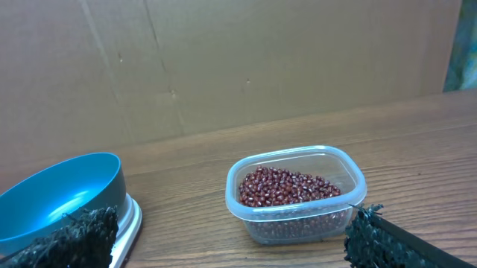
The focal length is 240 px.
left or right to line up w/ the blue bowl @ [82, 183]? -> left
Along the tool's pointing axis, how far past the tip is the blue bowl (centimetres)? Digits only. -> 24.9
